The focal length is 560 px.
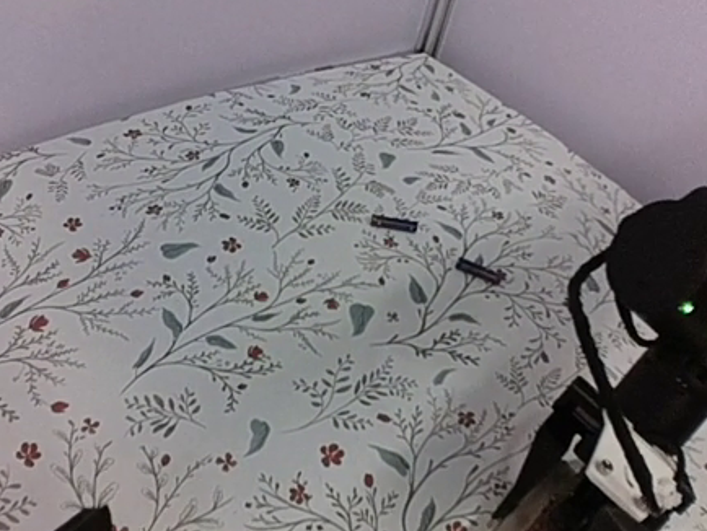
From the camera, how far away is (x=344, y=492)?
332 mm

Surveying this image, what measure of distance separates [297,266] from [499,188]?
0.271 meters

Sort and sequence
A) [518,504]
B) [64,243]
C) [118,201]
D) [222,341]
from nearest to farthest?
[518,504] < [222,341] < [64,243] < [118,201]

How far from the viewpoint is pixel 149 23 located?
1.723 feet

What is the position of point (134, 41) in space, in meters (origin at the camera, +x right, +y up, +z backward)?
(-0.232, 0.238, -0.527)

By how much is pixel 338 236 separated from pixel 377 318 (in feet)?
0.305

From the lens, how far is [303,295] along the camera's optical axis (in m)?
0.440

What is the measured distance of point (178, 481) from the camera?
313 mm

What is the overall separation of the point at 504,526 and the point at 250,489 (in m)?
0.159

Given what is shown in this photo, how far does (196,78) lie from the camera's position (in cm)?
62.0

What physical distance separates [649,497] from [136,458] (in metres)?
0.291

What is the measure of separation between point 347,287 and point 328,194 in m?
0.118

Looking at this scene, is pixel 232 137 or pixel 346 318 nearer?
pixel 346 318

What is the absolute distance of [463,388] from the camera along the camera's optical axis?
407 mm

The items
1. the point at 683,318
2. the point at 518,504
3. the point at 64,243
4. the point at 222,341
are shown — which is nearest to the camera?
the point at 683,318

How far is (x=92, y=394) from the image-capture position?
33.8 centimetres

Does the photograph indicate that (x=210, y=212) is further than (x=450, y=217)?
No

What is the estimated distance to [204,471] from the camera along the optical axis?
1.056ft

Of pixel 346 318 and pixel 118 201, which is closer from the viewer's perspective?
pixel 346 318

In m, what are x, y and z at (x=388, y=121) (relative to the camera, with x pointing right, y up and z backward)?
(0.042, 0.174, -0.657)

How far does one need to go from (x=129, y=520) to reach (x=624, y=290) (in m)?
0.299

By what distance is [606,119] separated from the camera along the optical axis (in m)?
0.712

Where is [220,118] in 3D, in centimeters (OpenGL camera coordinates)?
(-14.7, 16.4, -59.1)
